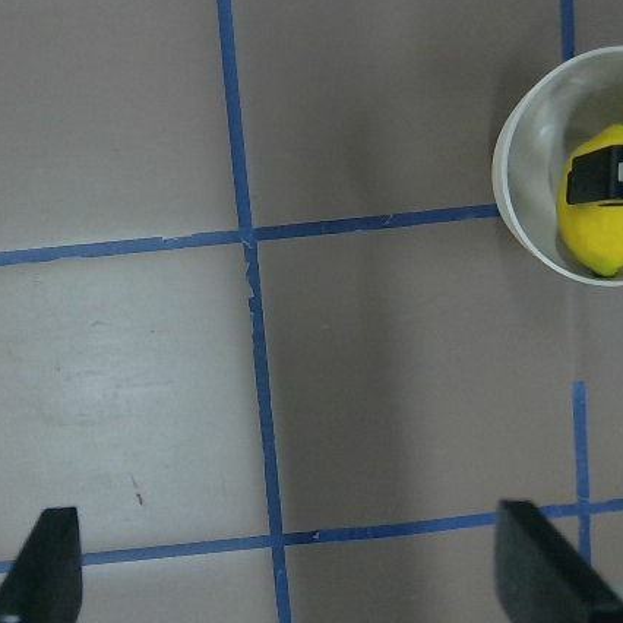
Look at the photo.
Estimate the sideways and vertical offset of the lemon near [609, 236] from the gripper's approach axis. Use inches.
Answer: The gripper should go 9.1 inches to the right and 2.0 inches up.
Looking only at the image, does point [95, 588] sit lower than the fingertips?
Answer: Yes.
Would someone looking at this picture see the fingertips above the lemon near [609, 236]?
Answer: No.
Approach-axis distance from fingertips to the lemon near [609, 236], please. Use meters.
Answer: About 0.288 meters.
